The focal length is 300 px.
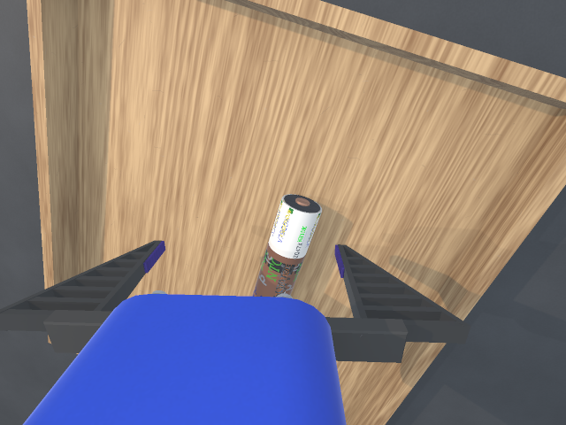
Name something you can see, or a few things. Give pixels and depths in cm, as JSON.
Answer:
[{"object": "battery", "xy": [287, 245], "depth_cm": 14.8}, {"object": "tray", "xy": [277, 122], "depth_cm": 14.7}]

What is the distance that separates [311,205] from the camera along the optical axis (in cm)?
15.0

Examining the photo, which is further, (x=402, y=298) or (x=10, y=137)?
(x=10, y=137)

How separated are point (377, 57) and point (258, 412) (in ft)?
0.442

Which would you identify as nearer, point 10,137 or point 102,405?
point 102,405

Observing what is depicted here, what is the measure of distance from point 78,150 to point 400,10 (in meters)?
0.180

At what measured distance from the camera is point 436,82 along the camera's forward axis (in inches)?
5.06

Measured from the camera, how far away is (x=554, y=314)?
0.162m

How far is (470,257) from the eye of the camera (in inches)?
5.84

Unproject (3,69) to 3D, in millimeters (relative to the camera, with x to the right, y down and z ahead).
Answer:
(-155, -79, 166)

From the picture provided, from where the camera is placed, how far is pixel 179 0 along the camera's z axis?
0.135 meters

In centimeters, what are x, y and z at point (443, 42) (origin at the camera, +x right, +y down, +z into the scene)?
(5.7, -6.0, 10.7)

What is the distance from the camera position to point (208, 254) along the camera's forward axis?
0.185m

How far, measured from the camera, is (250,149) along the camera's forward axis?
0.155 meters

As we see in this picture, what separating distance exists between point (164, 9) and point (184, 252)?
0.129 metres

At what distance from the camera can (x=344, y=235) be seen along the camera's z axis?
164 mm

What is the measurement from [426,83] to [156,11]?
0.126m
